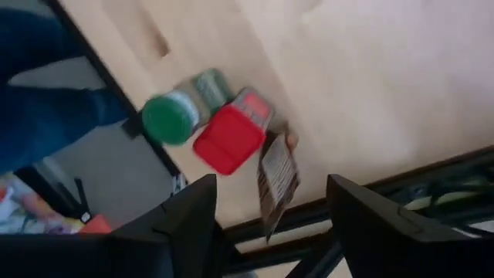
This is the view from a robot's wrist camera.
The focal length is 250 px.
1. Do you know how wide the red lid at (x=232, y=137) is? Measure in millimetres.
46
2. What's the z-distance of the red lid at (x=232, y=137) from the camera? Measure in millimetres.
223
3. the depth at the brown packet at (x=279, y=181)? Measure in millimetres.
222
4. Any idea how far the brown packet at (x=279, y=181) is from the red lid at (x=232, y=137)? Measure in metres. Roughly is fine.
0.06
